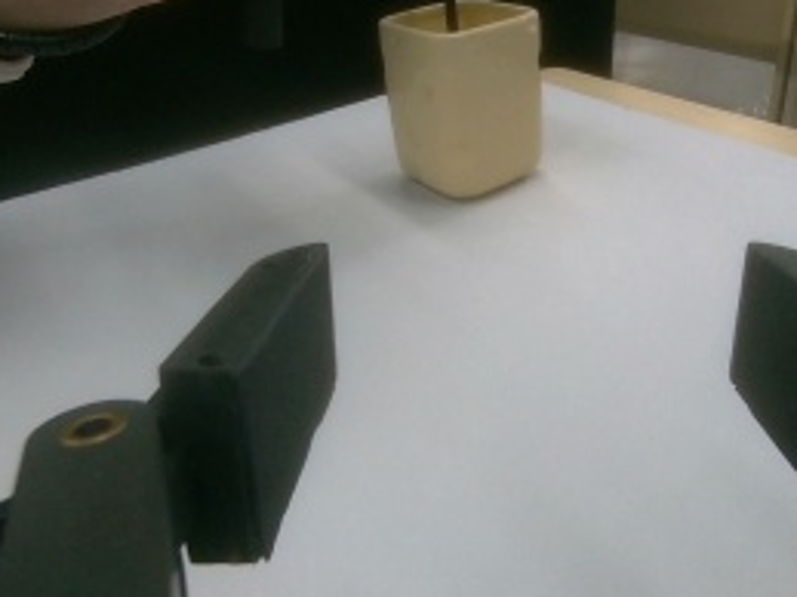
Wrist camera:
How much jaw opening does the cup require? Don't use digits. ten centimetres
